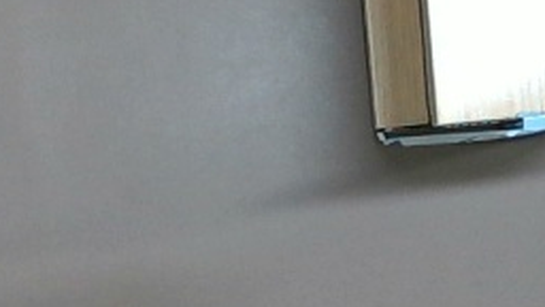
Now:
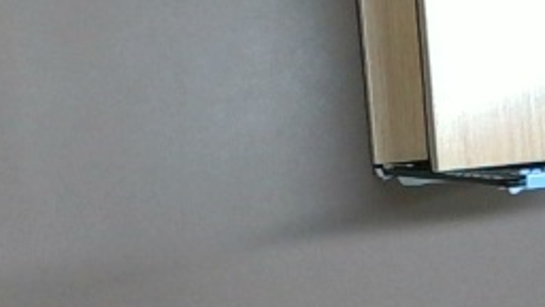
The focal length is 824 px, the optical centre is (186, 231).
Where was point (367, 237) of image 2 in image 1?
[368, 201]
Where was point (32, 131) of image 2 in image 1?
[37, 96]
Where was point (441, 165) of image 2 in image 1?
[441, 118]
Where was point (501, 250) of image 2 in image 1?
[502, 214]
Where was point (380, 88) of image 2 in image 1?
[381, 52]
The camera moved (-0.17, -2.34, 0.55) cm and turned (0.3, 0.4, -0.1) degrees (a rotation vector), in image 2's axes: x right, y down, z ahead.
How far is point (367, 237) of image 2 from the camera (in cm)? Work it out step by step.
In image 1: (368, 201)
Lens distortion: small
With the camera's turn undone = (368, 201) rotated by (-0.3, -0.4, 0.1) degrees = (362, 206)
Shift in y = 206 − 237 = -31 px
Pixels from centre = 206 − 231 = -25 px
Depth = (focal length × move down − pixels from centre × move ahead) / shift = (824 × (-2.34) − (-25) × 0.55) / (-31) = (-1928.16 − (-13.75)) / (-31) = -1914.41 / (-31) = 61.8 cm
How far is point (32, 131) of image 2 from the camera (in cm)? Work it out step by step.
In image 1: (37, 96)
Lens distortion: small
With the camera's turn undone = (37, 96) rotated by (-0.3, -0.4, 0.1) degrees = (31, 100)
Shift in y = 100 − 131 = -31 px
Pixels from centre = 100 − 231 = -131 px
Depth = (focal length × move down − pixels from centre × move ahead) / shift = (824 × (-2.34) − (-131) × 0.55) / (-31) = (-1928.16 − (-72.05)) / (-31) = -1856.11 / (-31) = 59.9 cm
